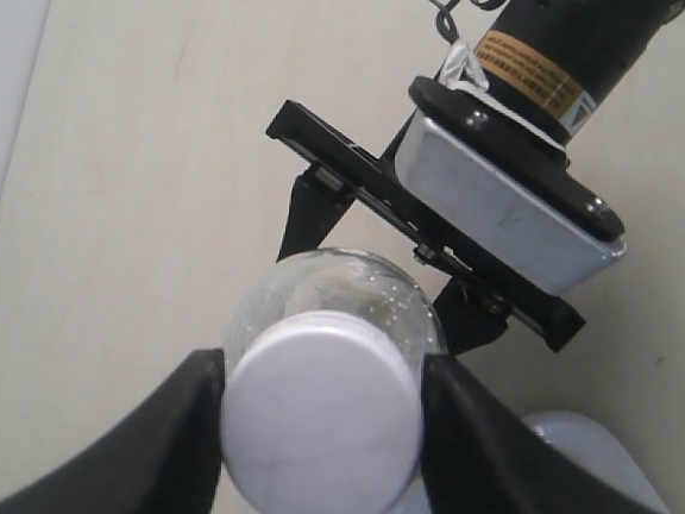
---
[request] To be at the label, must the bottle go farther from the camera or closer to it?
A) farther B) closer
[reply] A
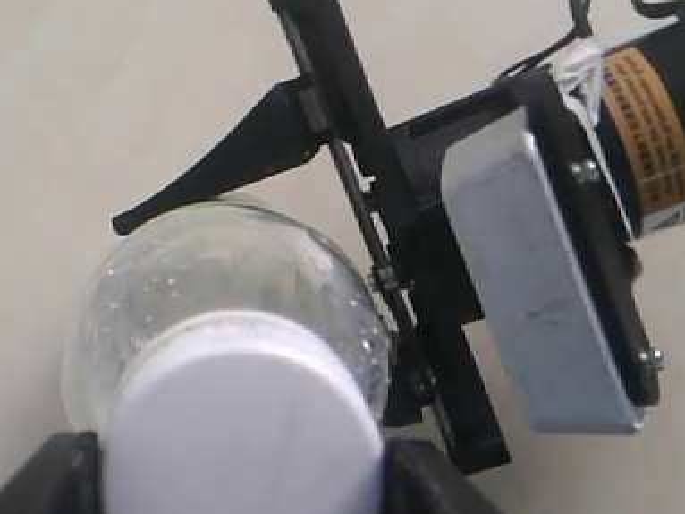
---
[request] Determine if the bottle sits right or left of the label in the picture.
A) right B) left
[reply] B
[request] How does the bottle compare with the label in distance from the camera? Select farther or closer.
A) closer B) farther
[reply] A
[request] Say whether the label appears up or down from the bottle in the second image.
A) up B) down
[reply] A
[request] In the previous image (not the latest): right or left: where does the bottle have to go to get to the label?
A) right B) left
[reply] A
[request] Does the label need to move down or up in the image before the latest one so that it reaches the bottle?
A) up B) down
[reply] B
